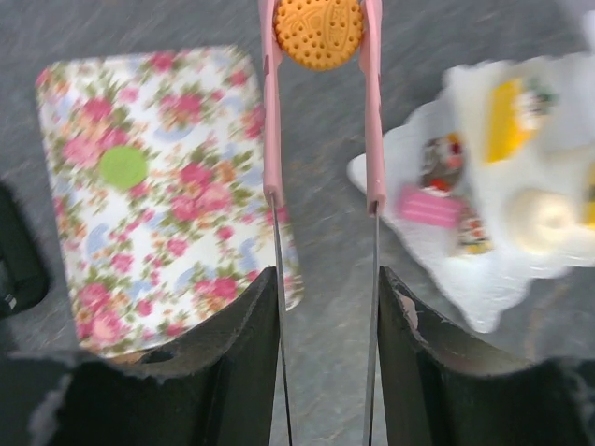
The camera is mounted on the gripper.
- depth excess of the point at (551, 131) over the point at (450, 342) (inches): 10.8
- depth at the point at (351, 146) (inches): 18.5
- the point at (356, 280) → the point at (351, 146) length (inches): 6.1
